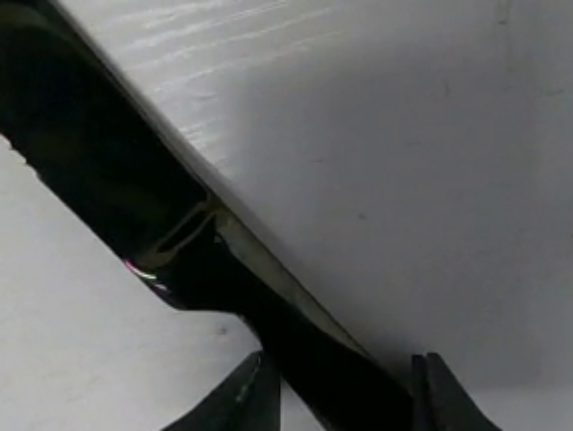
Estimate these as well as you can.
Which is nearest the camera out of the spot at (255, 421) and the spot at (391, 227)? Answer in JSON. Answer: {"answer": "spot at (255, 421)"}
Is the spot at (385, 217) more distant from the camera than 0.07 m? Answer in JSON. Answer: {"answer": true}
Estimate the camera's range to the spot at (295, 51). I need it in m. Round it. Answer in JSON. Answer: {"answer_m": 0.13}
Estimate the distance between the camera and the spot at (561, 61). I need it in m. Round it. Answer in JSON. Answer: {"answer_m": 0.12}
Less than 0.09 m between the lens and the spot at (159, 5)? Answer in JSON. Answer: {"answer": false}
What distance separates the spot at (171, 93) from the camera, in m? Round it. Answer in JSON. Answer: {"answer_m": 0.13}
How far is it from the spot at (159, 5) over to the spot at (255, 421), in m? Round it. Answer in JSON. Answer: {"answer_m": 0.06}
